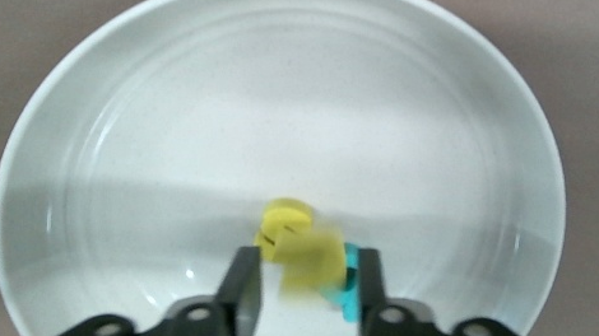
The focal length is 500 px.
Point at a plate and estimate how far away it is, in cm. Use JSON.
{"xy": [324, 88], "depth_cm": 18.2}
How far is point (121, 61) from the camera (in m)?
0.161
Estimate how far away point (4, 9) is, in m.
0.168
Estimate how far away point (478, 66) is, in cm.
17.0
